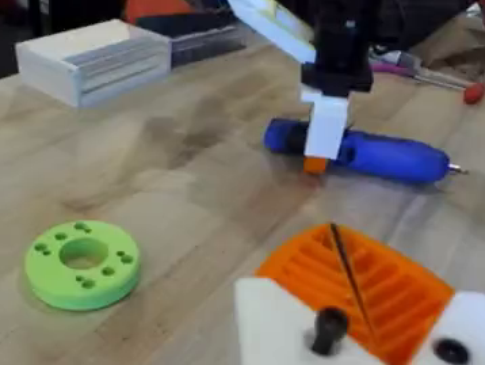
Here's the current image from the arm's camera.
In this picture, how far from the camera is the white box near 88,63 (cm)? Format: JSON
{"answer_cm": 62.6}

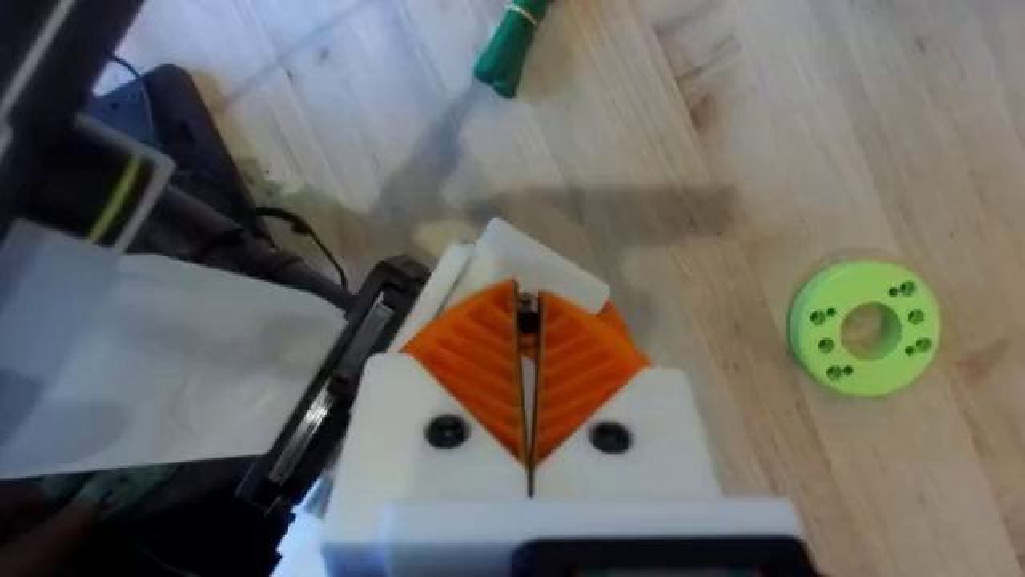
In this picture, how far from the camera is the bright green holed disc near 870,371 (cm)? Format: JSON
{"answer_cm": 37.5}

